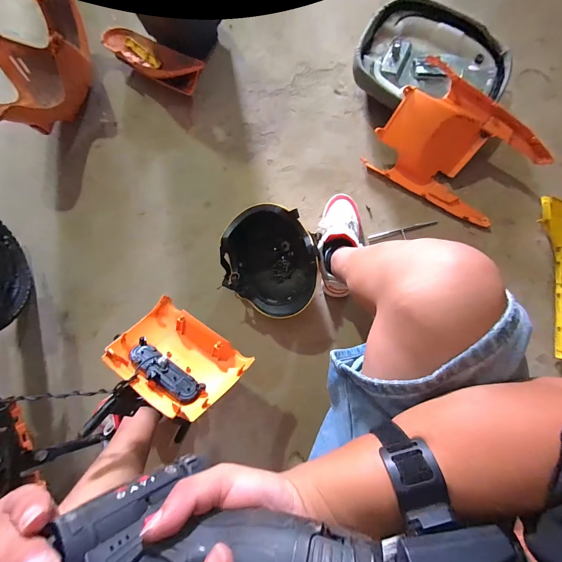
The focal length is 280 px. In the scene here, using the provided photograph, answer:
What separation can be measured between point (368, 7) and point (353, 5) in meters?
0.046

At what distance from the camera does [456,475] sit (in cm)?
20.6

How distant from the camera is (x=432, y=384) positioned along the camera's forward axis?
9.72 inches

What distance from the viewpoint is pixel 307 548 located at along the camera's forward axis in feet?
0.532

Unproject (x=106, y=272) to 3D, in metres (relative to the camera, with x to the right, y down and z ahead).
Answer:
(-0.501, -0.026, 0.805)

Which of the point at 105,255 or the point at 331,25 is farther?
the point at 331,25

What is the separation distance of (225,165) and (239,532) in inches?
32.40

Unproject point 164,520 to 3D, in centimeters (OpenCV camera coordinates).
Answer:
(-7.4, 15.2, 17.7)

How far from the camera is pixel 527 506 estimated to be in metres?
0.187

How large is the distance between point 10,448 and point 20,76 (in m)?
0.995

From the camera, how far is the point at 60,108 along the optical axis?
0.821m

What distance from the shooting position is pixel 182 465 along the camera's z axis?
0.235m

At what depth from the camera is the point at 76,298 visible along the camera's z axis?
2.685 feet

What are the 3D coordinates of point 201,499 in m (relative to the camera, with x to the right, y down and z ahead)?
(-0.054, 0.150, 0.192)

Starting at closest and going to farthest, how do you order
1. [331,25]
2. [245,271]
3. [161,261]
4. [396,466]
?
[396,466], [245,271], [161,261], [331,25]

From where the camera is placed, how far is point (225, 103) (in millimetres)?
827

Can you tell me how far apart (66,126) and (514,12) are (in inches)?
53.92

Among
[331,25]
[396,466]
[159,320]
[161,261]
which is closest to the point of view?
[396,466]

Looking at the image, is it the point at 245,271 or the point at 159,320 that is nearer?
the point at 159,320

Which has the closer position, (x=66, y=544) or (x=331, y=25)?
(x=66, y=544)

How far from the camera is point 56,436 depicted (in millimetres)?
818

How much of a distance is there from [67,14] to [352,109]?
87.8 centimetres

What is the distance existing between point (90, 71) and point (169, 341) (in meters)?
0.891
